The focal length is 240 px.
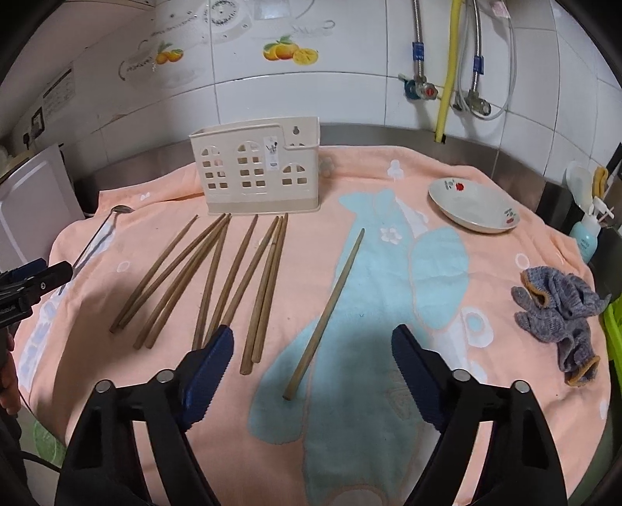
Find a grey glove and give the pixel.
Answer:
(563, 310)

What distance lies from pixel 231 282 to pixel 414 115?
463mm

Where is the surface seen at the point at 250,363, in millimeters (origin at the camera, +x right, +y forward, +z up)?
(-51, 190, -85)

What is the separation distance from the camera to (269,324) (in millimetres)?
223

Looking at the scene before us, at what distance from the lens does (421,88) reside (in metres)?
0.30

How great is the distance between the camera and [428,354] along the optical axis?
0.265 ft

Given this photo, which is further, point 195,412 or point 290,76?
point 290,76

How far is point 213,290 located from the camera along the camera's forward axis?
0.839 ft

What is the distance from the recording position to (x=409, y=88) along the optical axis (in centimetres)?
34.3

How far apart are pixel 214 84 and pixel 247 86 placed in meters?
0.07

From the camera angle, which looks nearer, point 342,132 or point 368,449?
point 368,449

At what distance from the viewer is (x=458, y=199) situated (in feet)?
1.27

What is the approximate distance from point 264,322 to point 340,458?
14.1 cm

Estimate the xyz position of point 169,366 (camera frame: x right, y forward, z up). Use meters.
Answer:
(-0.133, 0.184, -0.097)

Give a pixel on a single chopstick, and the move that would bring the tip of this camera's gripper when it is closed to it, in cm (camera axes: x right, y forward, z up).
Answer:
[329, 311], offset (1.7, 10.3, -1.0)

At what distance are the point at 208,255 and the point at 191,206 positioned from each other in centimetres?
16.7

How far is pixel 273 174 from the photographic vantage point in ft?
1.07

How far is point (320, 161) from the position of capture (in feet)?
1.42

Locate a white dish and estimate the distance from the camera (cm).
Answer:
[472,208], 36.7 cm

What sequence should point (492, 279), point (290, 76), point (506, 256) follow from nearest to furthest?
point (492, 279) → point (506, 256) → point (290, 76)
